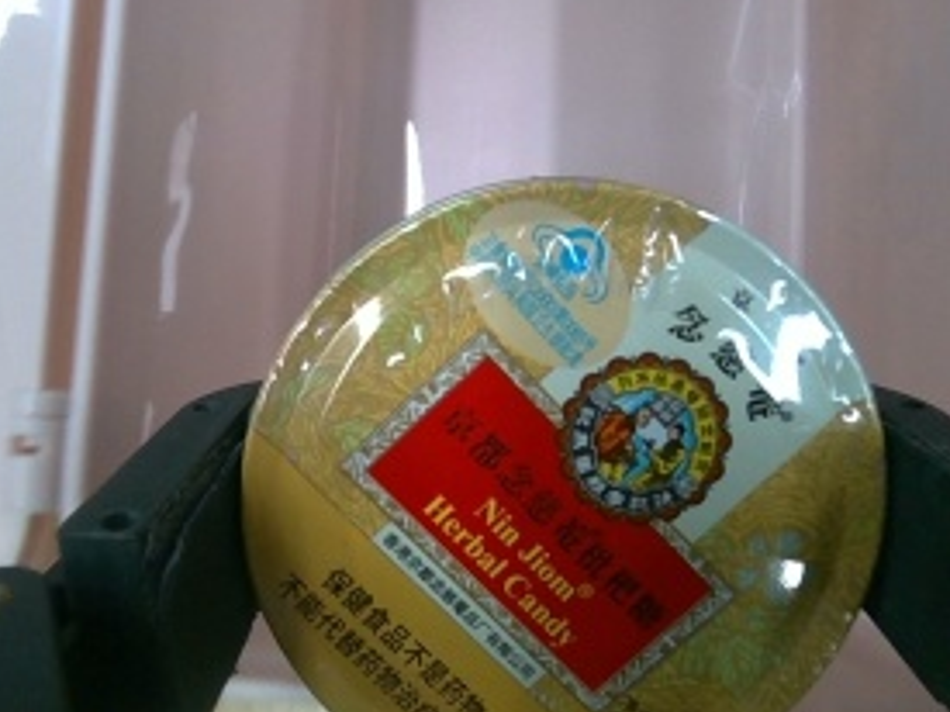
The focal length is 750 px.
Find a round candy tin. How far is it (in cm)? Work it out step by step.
Position in the image: (564, 444)
Opposite edges: (247, 489), (882, 489)
Span in the image = 882 - 247 = 635 px
Physical span: about 6.0 cm
Distance = focal length * physical span / span in the image = 750 * 6.0 / 635 = 7.1 cm
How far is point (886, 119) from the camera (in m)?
0.219
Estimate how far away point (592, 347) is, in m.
0.068
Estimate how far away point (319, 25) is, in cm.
23.0
